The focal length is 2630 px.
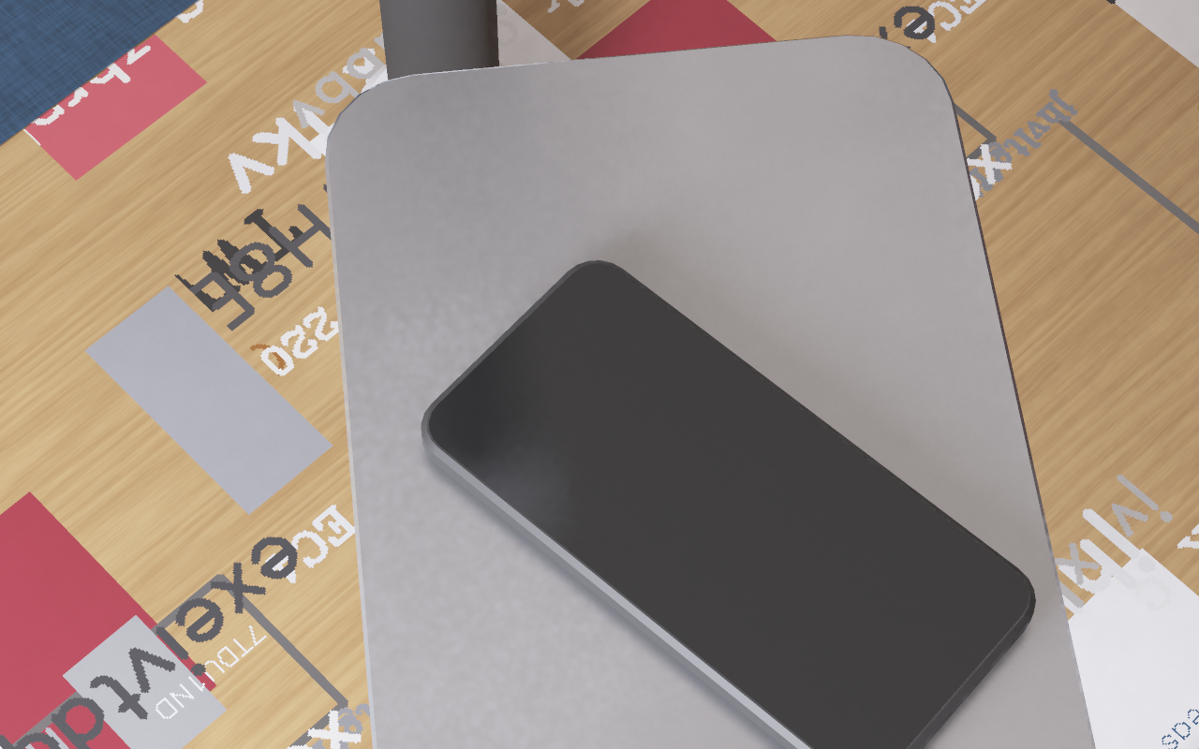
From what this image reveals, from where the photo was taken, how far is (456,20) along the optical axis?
0.870 metres

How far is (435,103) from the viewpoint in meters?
0.694

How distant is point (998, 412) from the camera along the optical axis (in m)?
0.652

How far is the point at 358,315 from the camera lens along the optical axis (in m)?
0.663

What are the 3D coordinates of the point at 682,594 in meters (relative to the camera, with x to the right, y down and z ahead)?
(0.020, 0.052, 0.619)

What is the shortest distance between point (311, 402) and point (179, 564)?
0.076 metres

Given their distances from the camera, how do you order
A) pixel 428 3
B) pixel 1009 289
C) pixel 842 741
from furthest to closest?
1. pixel 1009 289
2. pixel 428 3
3. pixel 842 741

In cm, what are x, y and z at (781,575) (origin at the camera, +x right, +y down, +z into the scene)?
(4.3, 4.7, 62.1)

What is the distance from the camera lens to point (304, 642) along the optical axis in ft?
2.924

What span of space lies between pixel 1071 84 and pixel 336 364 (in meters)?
0.301

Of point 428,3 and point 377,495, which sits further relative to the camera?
point 428,3

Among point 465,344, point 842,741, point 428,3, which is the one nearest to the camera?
point 842,741

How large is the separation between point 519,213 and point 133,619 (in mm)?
286

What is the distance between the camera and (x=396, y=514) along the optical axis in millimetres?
637

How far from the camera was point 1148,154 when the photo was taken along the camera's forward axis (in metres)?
0.988

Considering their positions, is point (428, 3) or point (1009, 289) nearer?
point (428, 3)

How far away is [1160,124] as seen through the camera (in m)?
0.995

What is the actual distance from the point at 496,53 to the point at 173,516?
0.196 m

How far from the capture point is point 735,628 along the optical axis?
2.017 ft

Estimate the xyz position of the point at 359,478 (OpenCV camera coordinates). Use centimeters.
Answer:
(-5.9, 2.5, 64.1)

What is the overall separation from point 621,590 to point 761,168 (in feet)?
0.424

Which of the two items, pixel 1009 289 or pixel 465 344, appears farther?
pixel 1009 289

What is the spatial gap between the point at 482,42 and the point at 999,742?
1.208ft
